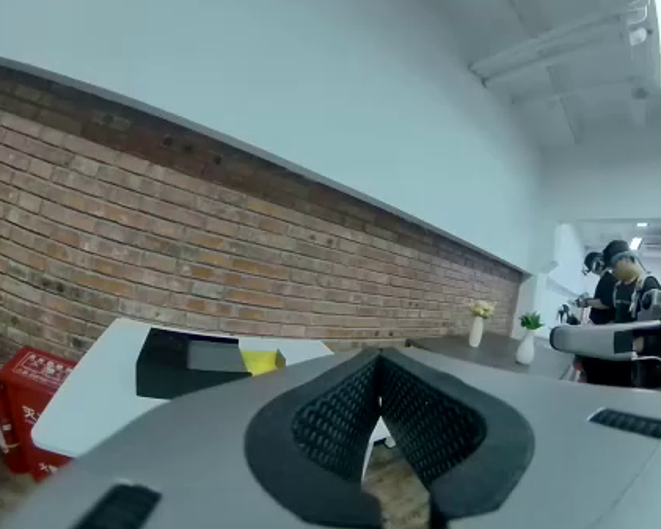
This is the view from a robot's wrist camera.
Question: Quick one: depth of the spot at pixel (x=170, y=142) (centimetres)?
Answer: About 70.6 cm from the camera.

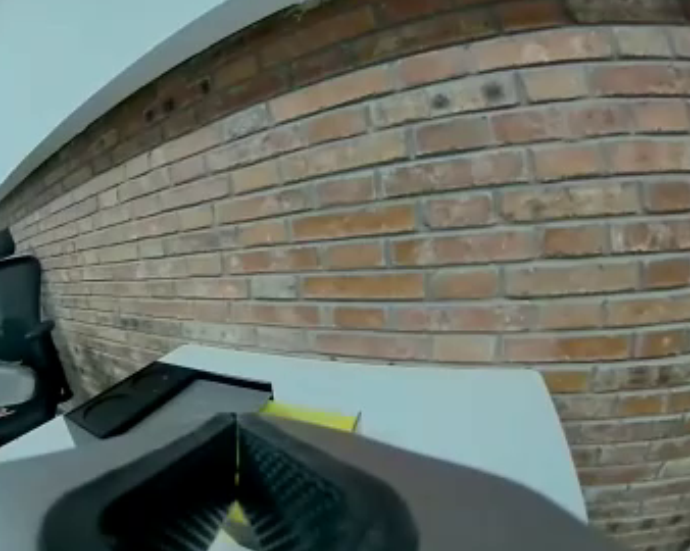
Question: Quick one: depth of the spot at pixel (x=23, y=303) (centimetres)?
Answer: About 85.7 cm from the camera.

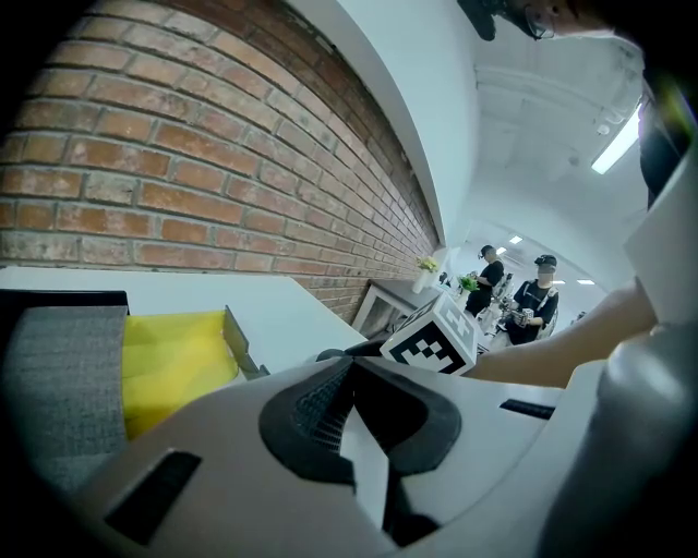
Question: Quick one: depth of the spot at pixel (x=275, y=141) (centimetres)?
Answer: About 30.3 cm from the camera.

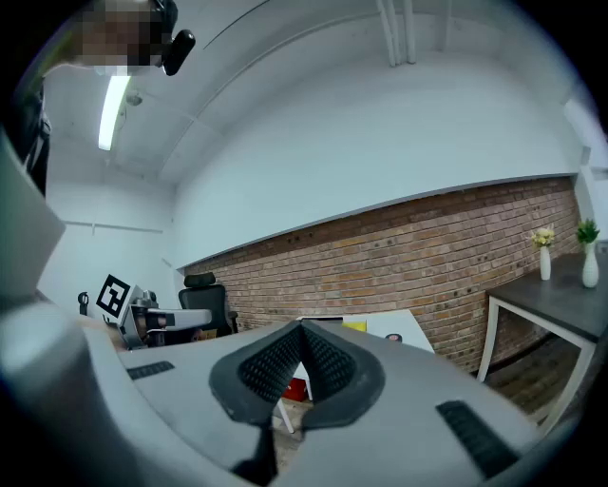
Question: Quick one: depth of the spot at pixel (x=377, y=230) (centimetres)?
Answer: About 87.6 cm from the camera.

